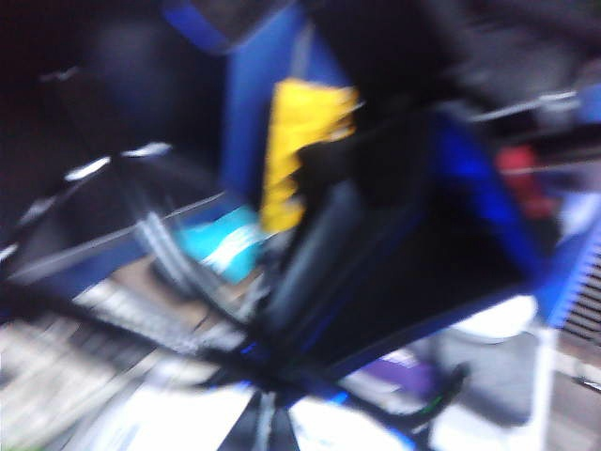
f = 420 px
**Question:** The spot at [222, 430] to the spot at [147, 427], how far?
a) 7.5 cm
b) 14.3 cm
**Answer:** a

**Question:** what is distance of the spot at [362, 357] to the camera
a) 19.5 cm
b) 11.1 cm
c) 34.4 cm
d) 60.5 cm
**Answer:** b

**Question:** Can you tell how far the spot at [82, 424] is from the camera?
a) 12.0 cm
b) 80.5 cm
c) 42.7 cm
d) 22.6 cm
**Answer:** c

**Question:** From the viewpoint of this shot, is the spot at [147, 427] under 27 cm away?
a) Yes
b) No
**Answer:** b

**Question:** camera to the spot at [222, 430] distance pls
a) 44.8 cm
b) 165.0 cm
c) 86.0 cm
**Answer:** a

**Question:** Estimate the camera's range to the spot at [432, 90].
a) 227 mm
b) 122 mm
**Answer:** b

